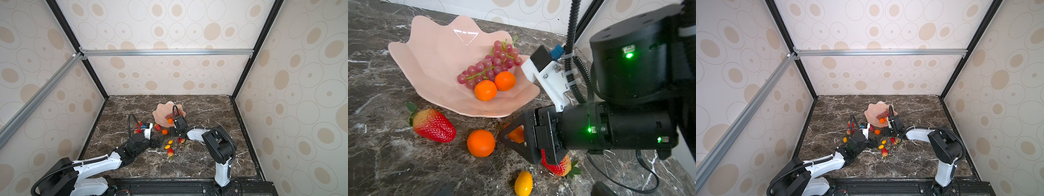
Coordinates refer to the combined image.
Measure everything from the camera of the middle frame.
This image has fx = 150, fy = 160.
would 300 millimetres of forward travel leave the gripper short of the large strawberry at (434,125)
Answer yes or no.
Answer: No.
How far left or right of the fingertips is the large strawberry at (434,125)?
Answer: 119 millimetres to the left.
